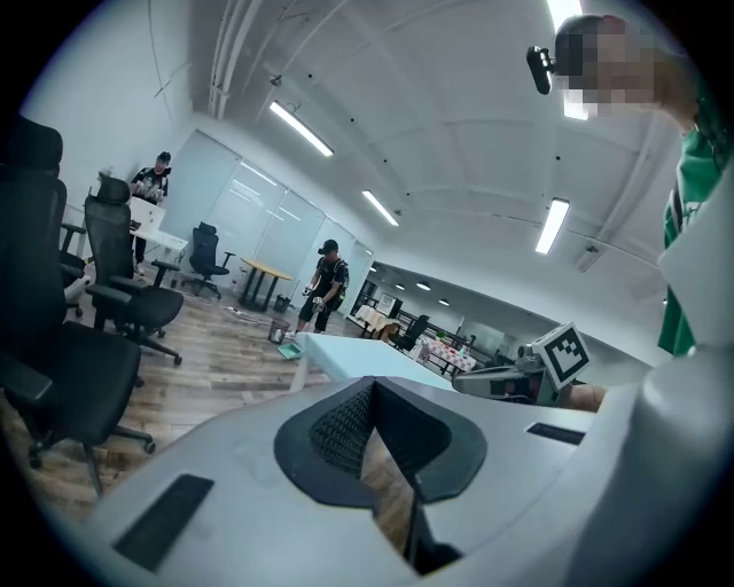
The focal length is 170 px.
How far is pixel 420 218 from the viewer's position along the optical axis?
4.774 m

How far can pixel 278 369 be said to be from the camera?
5.045 ft

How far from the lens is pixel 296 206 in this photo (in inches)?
131.57

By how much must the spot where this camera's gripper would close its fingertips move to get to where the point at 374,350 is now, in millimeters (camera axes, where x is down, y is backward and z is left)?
(341, -1043, -22)

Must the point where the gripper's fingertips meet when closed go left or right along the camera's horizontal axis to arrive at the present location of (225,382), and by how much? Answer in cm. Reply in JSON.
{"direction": "left", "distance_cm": 110.4}

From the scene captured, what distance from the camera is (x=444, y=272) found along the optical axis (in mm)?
4171

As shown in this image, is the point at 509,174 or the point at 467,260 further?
the point at 467,260

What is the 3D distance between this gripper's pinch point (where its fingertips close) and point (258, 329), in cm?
253.2

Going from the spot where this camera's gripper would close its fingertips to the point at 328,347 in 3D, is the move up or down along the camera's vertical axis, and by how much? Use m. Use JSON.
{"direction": "down", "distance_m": 0.222}

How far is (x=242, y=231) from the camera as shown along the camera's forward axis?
2.721 meters

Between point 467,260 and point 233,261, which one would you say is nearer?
point 233,261

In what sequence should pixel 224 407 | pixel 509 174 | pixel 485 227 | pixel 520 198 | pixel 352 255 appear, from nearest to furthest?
pixel 224 407 → pixel 509 174 → pixel 520 198 → pixel 485 227 → pixel 352 255

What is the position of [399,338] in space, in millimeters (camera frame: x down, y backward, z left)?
(970, -3552, -623)

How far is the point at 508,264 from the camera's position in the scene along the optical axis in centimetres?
325.1

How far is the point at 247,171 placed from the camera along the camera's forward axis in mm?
2401

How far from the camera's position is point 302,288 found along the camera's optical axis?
401.4 cm

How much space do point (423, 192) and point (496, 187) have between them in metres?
1.604

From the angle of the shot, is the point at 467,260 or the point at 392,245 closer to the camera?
the point at 467,260

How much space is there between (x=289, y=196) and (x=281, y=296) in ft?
6.845

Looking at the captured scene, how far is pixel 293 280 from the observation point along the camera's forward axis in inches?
149.32

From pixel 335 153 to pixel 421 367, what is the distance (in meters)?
4.217

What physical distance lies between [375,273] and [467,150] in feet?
15.445

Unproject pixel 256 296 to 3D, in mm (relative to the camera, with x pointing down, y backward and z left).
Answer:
(67, -2966, 2173)

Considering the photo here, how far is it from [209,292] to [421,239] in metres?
5.005

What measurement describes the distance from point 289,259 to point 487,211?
14.639 feet

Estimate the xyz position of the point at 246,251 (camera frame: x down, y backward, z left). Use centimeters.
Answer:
(-79.6, -287.7, 238.9)

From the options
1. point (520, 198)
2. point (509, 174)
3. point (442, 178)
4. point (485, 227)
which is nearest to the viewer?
point (509, 174)
